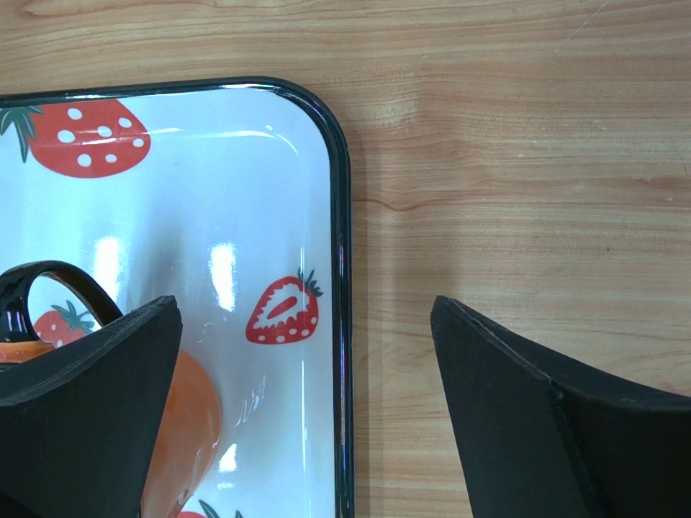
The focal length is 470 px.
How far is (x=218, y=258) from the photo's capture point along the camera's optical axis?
0.220 meters

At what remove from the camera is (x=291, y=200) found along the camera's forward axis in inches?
8.53

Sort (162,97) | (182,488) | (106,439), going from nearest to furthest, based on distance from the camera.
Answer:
(106,439) < (182,488) < (162,97)

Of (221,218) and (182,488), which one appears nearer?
(182,488)

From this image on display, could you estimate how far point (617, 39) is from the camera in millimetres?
213

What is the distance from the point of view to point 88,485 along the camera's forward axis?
0.085m

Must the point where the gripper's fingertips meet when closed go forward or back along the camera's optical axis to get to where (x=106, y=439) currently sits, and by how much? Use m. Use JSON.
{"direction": "back", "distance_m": 0.056}

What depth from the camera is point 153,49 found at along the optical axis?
227mm

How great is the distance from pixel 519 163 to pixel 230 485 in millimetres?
203

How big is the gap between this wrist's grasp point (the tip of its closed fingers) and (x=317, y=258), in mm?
67

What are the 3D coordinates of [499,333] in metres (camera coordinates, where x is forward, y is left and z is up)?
(0.112, -0.036, -0.017)

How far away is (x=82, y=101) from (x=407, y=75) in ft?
0.512

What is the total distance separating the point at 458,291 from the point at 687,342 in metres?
0.098

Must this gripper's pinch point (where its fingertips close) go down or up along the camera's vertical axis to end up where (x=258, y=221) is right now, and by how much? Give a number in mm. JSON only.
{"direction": "up", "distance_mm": 35}

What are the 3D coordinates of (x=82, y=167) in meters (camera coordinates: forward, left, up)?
(0.225, 0.134, 0.047)

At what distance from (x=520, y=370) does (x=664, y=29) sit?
20.1cm

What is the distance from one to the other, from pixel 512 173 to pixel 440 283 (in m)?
0.059

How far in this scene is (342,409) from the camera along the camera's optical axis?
0.670 feet

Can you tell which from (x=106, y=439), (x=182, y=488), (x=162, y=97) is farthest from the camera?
(x=162, y=97)

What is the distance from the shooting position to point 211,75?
225mm

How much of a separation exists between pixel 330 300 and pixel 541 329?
9.5cm

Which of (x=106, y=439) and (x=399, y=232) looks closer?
(x=106, y=439)

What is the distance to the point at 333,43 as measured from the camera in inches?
8.70

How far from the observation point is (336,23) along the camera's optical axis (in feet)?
0.725

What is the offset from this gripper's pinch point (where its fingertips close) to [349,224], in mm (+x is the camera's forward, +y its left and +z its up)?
(55, -15, 32)

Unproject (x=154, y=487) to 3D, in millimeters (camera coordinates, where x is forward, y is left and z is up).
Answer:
(143, 61, -73)

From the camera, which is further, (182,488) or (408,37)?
(408,37)
